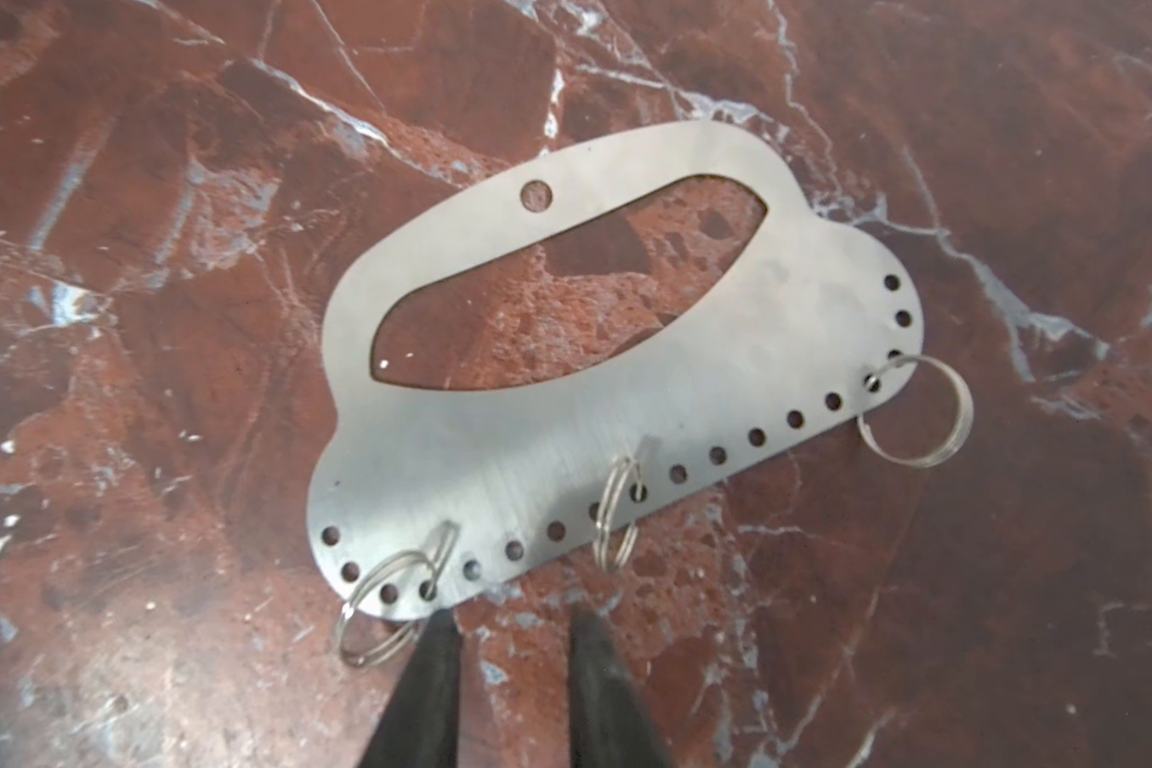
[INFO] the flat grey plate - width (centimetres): 8.4
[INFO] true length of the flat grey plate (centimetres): 13.8
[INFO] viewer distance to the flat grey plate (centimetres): 13.4
